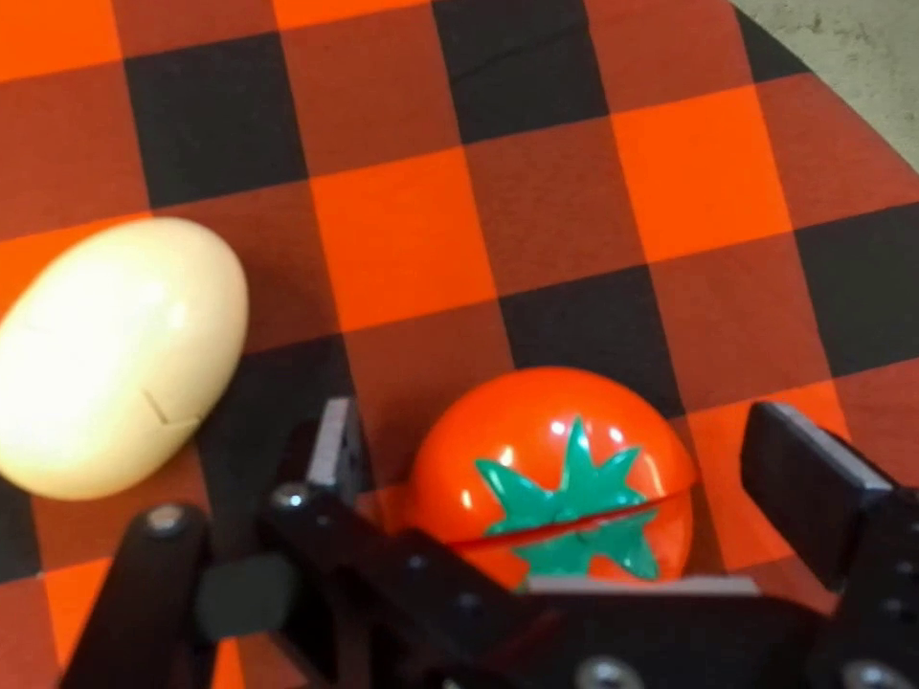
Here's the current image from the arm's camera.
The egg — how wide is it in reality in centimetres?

4.4

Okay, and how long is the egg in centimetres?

6.5

